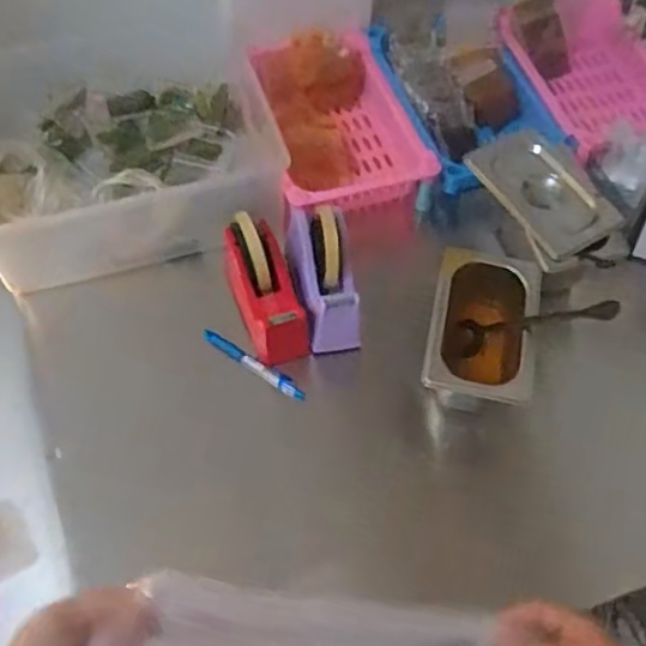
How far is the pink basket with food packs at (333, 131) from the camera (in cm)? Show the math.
Edge pixels: (315, 30), (360, 209)
Actual size ≈ 24.9 cm
Apparent size = sqrt((360 - 315)^2 + (209 - 30)^2) = 185 px
Focal length ≈ 710 px
Depth = focal length * actual size / apparent size = 710 * 24.9 / 185 = 95.6 cm
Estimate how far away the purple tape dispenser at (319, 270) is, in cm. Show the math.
Edge pixels: (308, 210), (338, 352)
Actual size ≈ 16.5 cm
Apparent size = sqrt((338 - 308)^2 + (352 - 210)^2) = 145 px
Depth = focal length * actual size / apparent size = 710 * 16.5 / 145 = 80.8 cm
